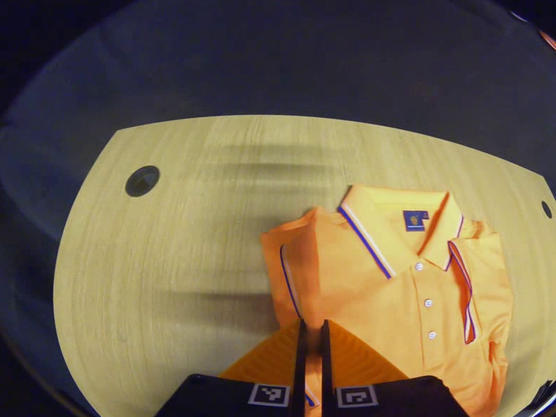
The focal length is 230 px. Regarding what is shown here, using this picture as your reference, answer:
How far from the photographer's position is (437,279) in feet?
0.649

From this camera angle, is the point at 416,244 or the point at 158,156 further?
the point at 158,156

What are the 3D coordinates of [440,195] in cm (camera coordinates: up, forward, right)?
(2.6, 25.3, 22.1)

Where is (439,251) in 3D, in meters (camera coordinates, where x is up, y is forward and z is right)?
(-0.054, 0.211, 0.187)

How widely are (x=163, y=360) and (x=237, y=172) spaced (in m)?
0.266

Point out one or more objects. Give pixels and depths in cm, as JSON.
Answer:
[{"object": "wooden table", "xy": [171, 269], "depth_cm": 21.9}, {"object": "orange polo shirt", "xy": [399, 290], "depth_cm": 19.2}]

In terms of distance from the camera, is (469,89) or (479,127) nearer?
(469,89)

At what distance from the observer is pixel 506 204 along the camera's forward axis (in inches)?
10.32

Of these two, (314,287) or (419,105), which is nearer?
(314,287)

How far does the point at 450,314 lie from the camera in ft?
0.569

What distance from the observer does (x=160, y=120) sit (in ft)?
1.141

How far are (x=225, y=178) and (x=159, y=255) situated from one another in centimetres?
13.2

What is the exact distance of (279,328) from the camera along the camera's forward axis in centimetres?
18.7

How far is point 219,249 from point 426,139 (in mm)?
394

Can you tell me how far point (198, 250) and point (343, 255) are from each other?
15.2 cm

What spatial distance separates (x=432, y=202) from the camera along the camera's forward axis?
25.1cm

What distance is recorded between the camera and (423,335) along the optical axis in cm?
16.5

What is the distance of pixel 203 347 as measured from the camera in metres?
0.176
